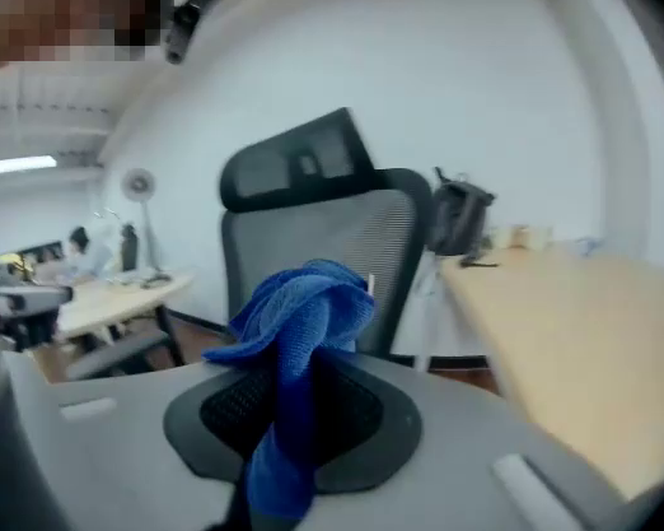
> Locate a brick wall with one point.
no brick wall in view
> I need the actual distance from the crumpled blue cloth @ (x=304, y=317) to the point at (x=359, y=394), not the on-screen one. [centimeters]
roughly 4.2 cm
